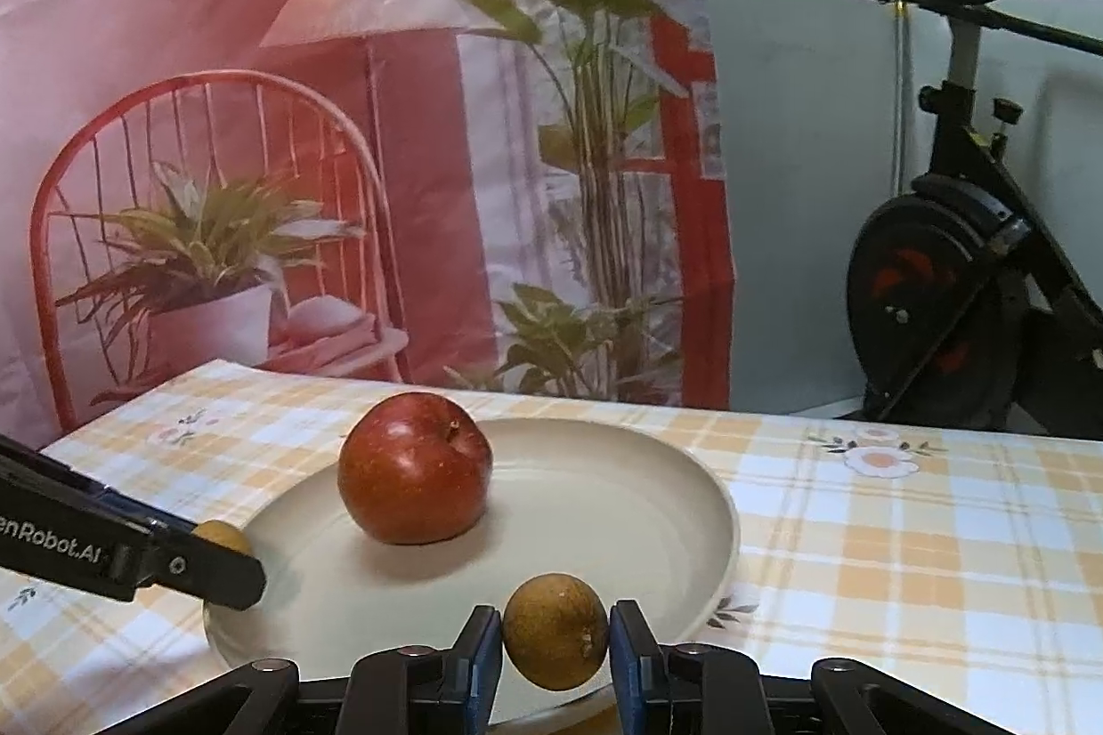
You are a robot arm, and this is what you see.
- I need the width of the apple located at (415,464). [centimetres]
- Close to 6.2 cm.
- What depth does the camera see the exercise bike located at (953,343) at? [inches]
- Roughly 40.9 in.
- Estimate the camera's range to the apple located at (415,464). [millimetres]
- 246 mm or so.
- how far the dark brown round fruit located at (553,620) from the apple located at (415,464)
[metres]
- About 0.126 m apart.
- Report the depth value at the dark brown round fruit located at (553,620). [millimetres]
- Around 136 mm.
